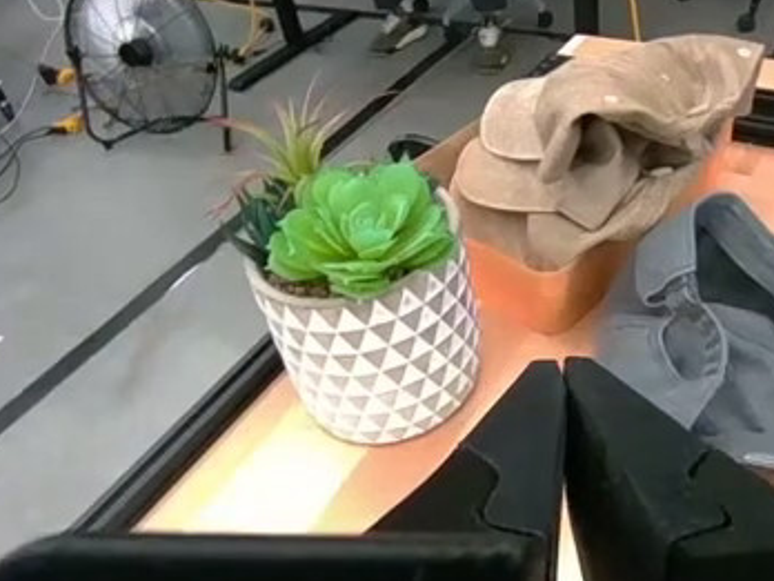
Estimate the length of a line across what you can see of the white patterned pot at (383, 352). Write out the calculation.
True span: about 12.3 cm
Edges: (280, 355), (478, 340)
Span in the image = sqrt((478 - 280)^2 + (355 - 340)^2) = 199 px
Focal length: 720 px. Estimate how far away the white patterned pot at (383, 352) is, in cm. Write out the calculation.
Depth = focal length * true span / span in the image = 720 * 12.3 / 199 = 44.5 cm
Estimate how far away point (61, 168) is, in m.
2.616
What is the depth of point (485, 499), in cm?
6.3
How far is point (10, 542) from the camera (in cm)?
144.4
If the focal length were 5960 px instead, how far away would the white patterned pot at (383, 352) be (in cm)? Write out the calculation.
Depth = focal length * true span / span in the image = 5960 * 12.3 / 199 = 368.4 cm
